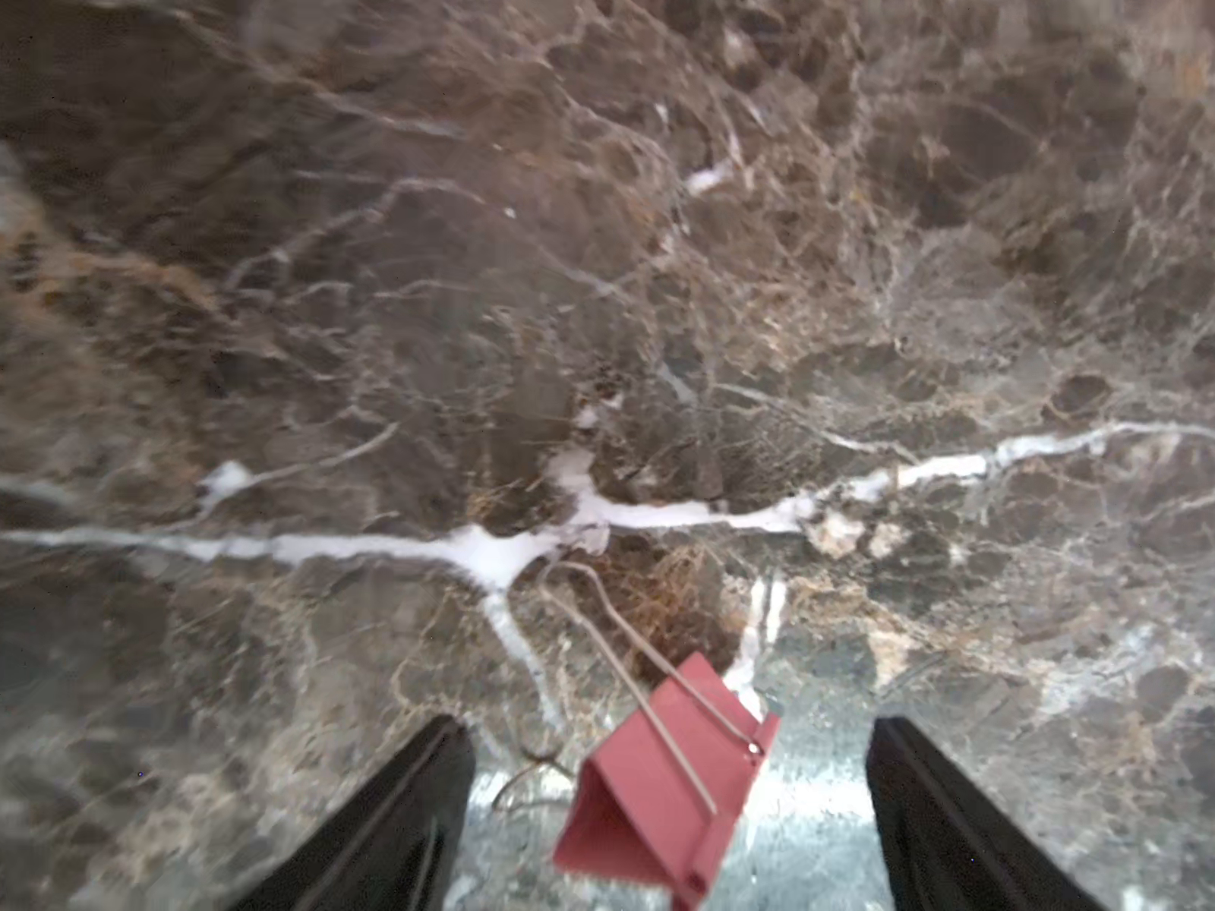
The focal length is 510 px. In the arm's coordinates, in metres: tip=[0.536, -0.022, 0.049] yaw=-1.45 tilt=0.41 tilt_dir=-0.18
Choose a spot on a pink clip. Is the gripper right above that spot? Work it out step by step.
Pink clip: pixel (659, 795)
Spot straight below the gripper: (667, 734)
Offset right in the picture ~ -0.003 m
Offset up in the picture ~ -0.007 m
Picture right, in the arm's axes = (cos(yaw), sin(yaw)) = (cos(-1.45), sin(-1.45)) = (0.121, -0.993)
Picture up, in the arm's axes = (-sin(yaw), cos(yaw)) = (0.993, 0.121)
Move = offset right * picture right + offset up * picture up = -0.003 * (0.121, -0.993) + (-0.007) * (0.993, 0.121) = (-0.007, 0.002) m
Target = tip + move = (0.536, -0.022) + (-0.007, 0.002) = (0.529, -0.020) m
Distance to move = sqrt((-0.007)**2 + 0.002**2) = 0.007 m
Lined up (within 0.02 m)? 0.007 < 0.02, so yes
